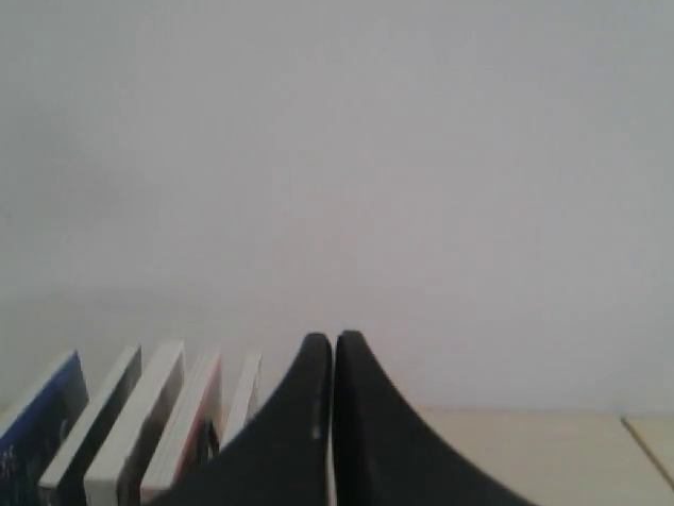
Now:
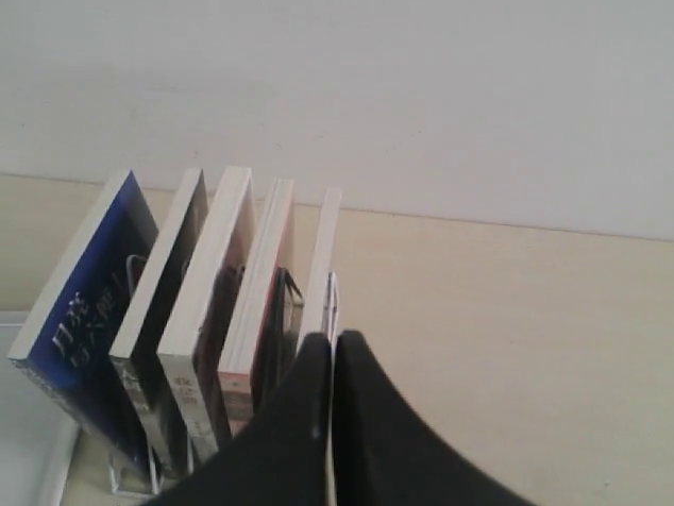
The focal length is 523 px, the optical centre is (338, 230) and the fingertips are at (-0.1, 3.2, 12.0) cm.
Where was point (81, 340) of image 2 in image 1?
[7, 495]
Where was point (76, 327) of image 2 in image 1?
[4, 481]
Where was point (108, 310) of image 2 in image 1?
[35, 475]
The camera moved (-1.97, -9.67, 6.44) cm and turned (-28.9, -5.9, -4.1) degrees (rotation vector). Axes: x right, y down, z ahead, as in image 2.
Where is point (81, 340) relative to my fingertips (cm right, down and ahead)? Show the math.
In image 1: (7, 495)
Lens distortion: too large to triangulate
Depth ~ 31.4 cm
Right of the camera = (x - centre x) * depth / focal length = (81 - 338) * 31.4 / 523 = -15.4 cm
Down from the camera = (y - centre y) * depth / focal length = (340 - 230) * 31.4 / 523 = 6.6 cm
From the fingertips = (right, down, depth) - fingertips = (-15.4, 6.6, 31.4) - (-0.1, 3.2, 12.0) = (-15.3, 3.4, 19.4) cm
If I closed now, would that point be between the fingertips? no
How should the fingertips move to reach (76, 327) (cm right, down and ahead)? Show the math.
In image 1: (4, 481)
Lens distortion: small
Corrected for the turn = (4, 481) rotated by (28.9, 5.9, 4.1) degrees = (94, 176)
Parallax in y = 176 - 327 = -151 px
Pixels from centre = 176 - 230 = -54 px
Depth = (focal length * move down - pixels from centre * move ahead) / parallax = (523 * (-9.67) - (-54) * 6.44) / (-151) = (-5057.41 - (-347.76)) / (-151) = -4709.65 / (-151) = 31.2 cm
Right of the camera = (x - centre x) * depth / focal length = (76 - 338) * 31.2 / 523 = -15.6 cm
Down from the camera = (y - centre y) * depth / focal length = (327 - 230) * 31.2 / 523 = 5.8 cm
From the fingertips = (right, down, depth) - fingertips = (-15.6, 5.8, 31.2) - (-0.1, 3.2, 12.0) = (-15.5, 2.6, 19.2) cm
If I closed now, would that point be between the fingertips? no
